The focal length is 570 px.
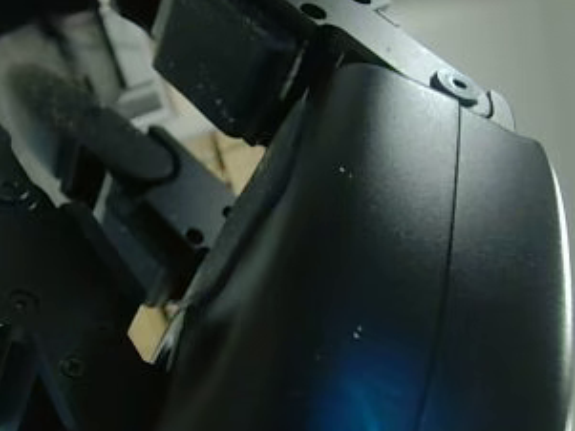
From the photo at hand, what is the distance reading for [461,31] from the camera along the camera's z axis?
275.8cm

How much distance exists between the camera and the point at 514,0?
102.98 inches

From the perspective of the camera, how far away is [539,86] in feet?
8.73

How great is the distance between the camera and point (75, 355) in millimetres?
69
